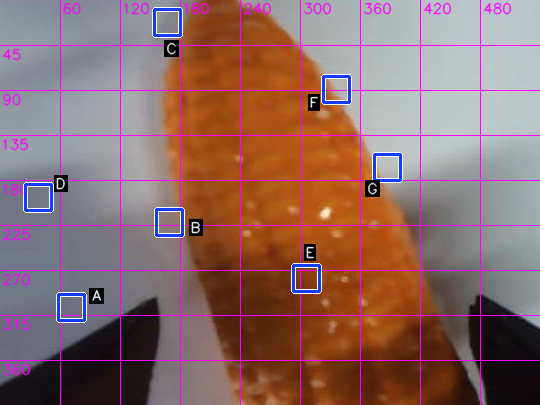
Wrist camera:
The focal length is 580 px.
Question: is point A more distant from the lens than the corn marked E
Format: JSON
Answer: {"answer": true}

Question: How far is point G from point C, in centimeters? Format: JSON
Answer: {"answer_cm": 7.0}

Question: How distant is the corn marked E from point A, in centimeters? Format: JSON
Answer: {"answer_cm": 7.2}

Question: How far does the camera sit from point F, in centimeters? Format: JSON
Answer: {"answer_cm": 15.8}

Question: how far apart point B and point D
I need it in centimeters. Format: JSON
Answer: {"answer_cm": 3.3}

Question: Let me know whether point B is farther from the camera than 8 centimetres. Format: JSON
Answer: {"answer": true}

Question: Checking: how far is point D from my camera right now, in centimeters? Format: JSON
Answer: {"answer_cm": 15.2}

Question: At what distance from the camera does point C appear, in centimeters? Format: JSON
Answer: {"answer_cm": 15.6}

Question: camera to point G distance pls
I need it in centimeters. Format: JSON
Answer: {"answer_cm": 15.8}

